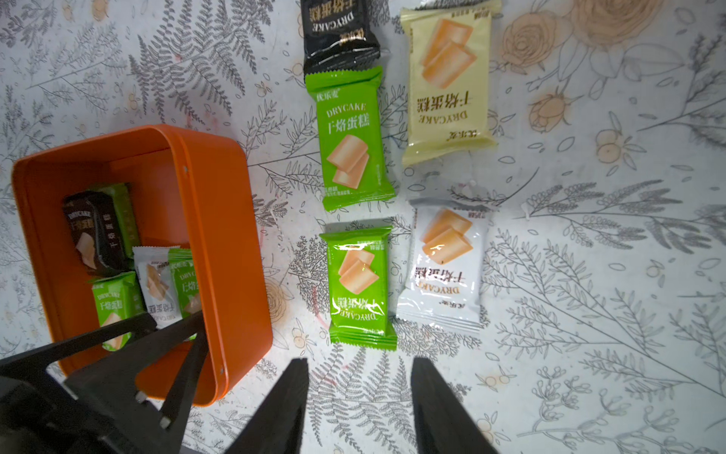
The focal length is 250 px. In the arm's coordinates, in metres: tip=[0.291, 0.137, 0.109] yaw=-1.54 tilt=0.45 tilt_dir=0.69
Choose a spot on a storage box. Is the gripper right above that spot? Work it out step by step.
Storage box: pixel (182, 167)
Spot straight below the gripper: (398, 287)
Error right in the image ≈ -0.124 m
Error up in the image ≈ 0.077 m
Image right, in the arm's axes = (cos(yaw), sin(yaw)) = (cos(-1.54), sin(-1.54)) = (0.031, -1.000)
Image up, in the arm's axes = (-sin(yaw), cos(yaw)) = (1.000, 0.031)
Move = error right × image right + error up × image up = -0.124 × (0.031, -1.000) + 0.077 × (1.000, 0.031) = (0.073, 0.126) m
Target = tip + move = (0.291, 0.137) + (0.073, 0.126) = (0.364, 0.263) m
Distance to move = √(0.073² + 0.126²) = 0.146 m
Lined up (within 0.02 m)? 0.146 ≥ 0.02, so no
